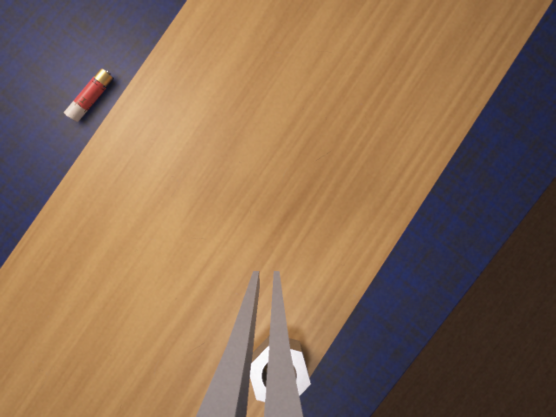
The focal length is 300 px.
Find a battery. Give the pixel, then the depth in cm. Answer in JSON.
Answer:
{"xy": [89, 95], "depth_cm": 22.7}

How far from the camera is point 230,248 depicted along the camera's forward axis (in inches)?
9.12

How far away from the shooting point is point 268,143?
0.23 meters

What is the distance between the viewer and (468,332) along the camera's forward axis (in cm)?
99.2

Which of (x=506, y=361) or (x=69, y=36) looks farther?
(x=506, y=361)

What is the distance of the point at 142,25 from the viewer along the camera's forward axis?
239 mm

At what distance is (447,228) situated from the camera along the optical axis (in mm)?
233

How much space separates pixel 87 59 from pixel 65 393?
0.26 meters

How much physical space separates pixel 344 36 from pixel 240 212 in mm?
160

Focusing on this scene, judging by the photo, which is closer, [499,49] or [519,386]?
[499,49]

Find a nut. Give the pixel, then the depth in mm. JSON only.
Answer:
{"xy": [261, 360], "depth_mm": 208}

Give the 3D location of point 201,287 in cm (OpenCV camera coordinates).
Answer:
(-5.8, 6.0, 23.0)

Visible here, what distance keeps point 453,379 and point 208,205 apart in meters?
1.13

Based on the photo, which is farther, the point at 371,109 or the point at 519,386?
the point at 519,386

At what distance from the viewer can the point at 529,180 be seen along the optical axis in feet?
0.77

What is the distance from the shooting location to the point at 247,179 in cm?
23.4

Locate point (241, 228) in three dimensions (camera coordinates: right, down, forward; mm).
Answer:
(-28, 15, 232)

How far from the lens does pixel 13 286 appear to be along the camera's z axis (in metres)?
0.23

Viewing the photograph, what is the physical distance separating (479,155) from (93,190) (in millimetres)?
299
